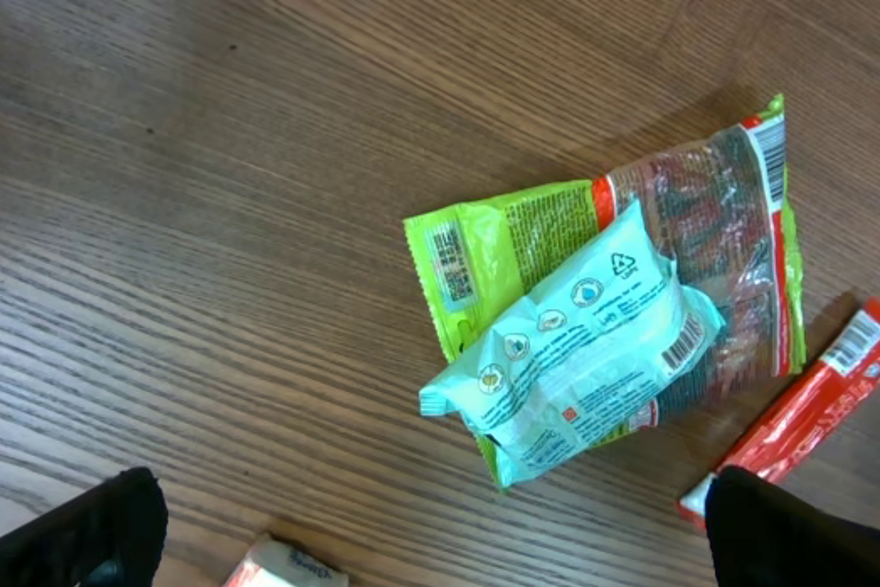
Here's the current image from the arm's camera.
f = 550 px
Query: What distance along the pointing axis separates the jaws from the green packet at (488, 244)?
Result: That'd be 151 millimetres.
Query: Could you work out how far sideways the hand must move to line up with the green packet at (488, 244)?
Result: It comes to 21 millimetres to the right.
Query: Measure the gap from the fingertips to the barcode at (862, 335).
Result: Something like 305 millimetres.
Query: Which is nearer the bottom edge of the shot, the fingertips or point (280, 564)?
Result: Point (280, 564) is closer to the bottom edge than the fingertips.
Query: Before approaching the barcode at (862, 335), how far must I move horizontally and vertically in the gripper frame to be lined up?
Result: It's 231 millimetres to the right and 73 millimetres down in the gripper's frame.
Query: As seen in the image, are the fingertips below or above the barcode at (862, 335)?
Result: In the image, the fingertips are below the barcode at (862, 335).
